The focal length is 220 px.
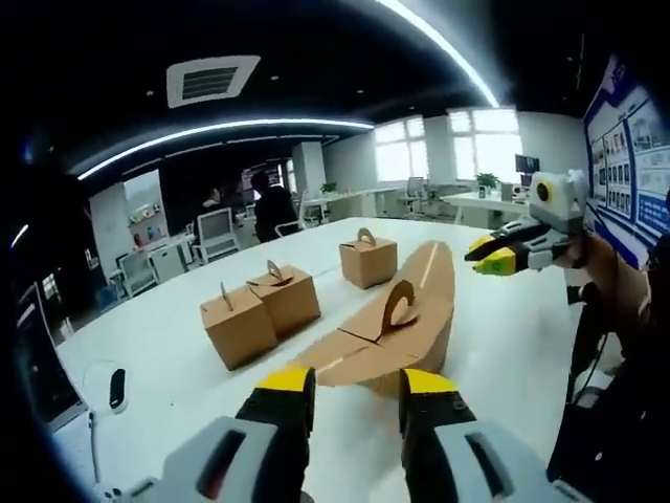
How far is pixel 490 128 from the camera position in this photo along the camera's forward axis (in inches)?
120.30

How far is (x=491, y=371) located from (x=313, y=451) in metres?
0.23

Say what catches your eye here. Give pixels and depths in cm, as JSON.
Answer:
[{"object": "white table", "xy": [503, 346], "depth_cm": 24.8}, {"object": "brown paper box", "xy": [392, 337], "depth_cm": 19.6}]

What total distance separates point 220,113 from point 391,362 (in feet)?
12.80

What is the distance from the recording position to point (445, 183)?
4182 mm

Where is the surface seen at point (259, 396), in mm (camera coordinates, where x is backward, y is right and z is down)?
(-77, -39, 54)

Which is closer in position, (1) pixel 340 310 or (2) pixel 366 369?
(2) pixel 366 369

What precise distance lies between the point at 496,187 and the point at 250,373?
336.8 cm

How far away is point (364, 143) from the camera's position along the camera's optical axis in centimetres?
513.4

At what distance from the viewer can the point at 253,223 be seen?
2.88 meters

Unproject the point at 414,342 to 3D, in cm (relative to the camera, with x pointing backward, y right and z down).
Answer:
(-18.8, 5.7, 6.6)

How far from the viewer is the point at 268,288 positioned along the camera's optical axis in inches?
13.14

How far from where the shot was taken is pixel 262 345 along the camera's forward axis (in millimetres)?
309

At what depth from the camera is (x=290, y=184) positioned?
5.96 meters

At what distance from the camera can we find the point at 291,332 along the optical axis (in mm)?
358

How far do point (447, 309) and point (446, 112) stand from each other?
16.566ft

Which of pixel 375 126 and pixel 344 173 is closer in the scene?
pixel 375 126

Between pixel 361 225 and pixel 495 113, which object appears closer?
pixel 361 225
